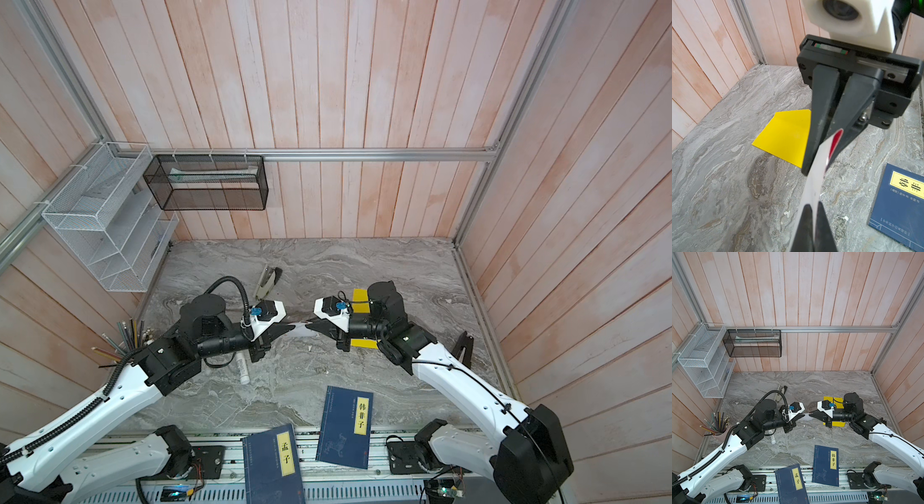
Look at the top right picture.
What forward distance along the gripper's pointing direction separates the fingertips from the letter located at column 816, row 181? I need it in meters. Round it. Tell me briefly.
About 0.01 m, forward only.
